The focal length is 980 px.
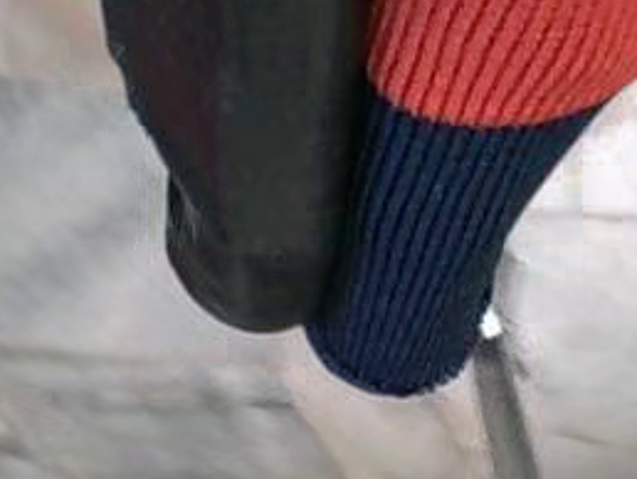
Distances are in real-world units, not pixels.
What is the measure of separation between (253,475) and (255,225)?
3.324 feet

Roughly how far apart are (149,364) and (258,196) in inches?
35.87

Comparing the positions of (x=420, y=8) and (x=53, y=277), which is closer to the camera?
(x=420, y=8)

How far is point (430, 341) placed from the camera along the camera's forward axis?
0.086 meters

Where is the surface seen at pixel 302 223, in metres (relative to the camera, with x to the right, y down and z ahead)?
(-0.001, -0.001, 0.073)

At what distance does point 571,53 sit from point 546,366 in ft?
3.143

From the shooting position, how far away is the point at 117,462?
3.388 ft

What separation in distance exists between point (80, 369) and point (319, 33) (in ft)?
3.068

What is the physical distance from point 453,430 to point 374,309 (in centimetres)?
97.6

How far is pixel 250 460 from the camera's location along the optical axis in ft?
3.408

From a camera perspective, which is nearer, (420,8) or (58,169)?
(420,8)

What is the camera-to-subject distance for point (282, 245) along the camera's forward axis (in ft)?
0.249

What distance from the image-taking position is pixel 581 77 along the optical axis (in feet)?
0.204

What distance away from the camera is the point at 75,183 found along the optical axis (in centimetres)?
85.4

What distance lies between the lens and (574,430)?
1037 mm

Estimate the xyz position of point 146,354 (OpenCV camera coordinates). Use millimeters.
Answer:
(-168, 113, 953)

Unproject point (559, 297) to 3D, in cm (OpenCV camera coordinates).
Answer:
(22.6, 5.7, 93.9)

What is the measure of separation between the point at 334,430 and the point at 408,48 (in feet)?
3.216

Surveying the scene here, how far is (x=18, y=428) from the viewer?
998 mm

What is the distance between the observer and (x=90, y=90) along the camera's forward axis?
2.674 ft
